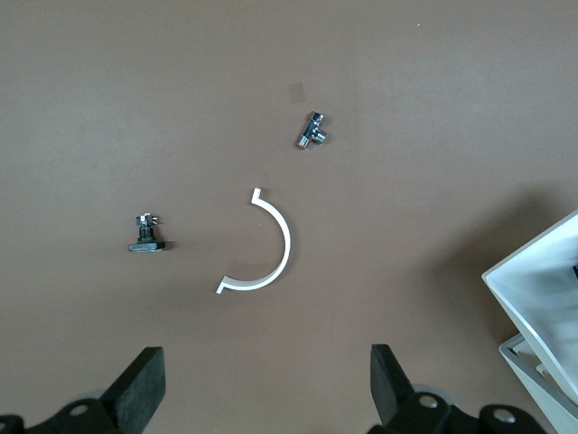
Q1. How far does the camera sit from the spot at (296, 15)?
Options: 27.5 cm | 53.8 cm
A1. 53.8 cm

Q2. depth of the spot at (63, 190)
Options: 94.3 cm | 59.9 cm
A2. 59.9 cm

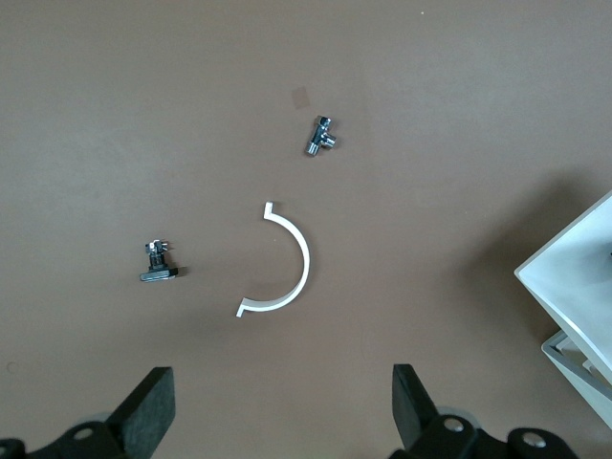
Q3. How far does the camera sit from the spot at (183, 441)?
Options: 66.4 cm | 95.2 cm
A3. 66.4 cm

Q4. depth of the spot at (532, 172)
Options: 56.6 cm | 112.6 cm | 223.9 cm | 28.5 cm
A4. 56.6 cm

